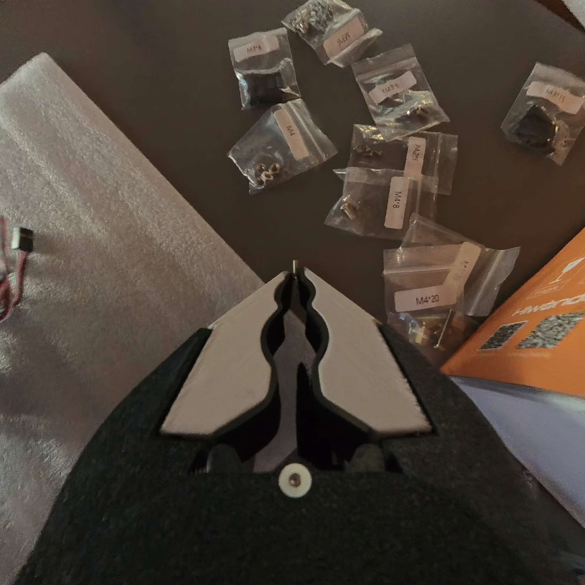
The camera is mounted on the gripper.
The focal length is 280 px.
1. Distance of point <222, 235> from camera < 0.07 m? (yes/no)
no
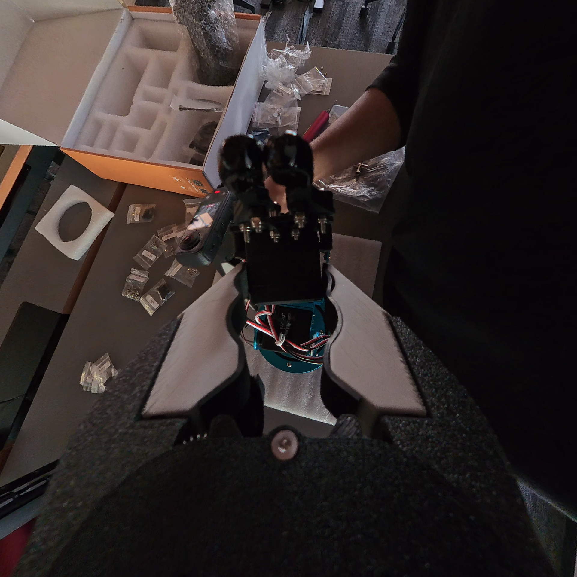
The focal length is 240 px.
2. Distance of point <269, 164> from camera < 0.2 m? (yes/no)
yes
